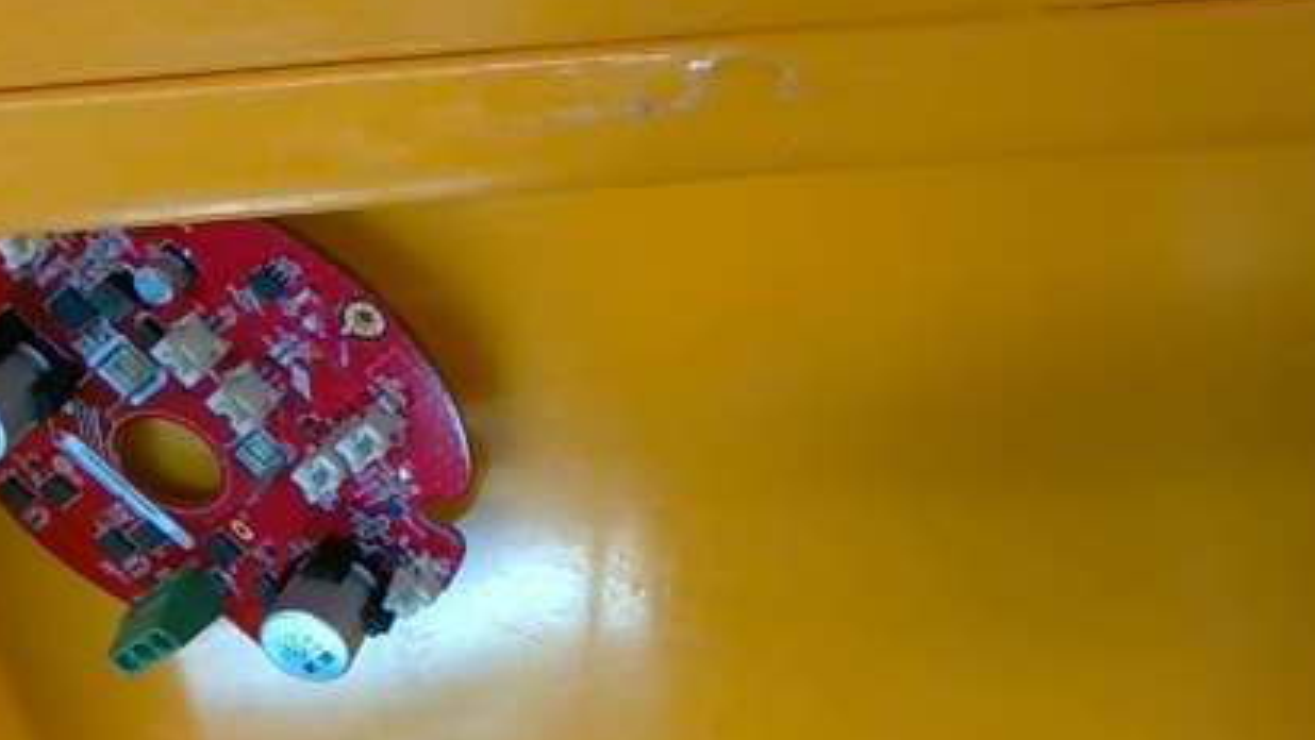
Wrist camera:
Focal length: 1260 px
> Suppose a robot drags the green terminal block @ (173, 614) a little to the right. Relative to the image, is that away from the centre or toward the centre?
toward the centre
> Splitting the photo down the middle, which half would be safe to throw away if the green terminal block @ (173, 614) is needed, right or left?
right
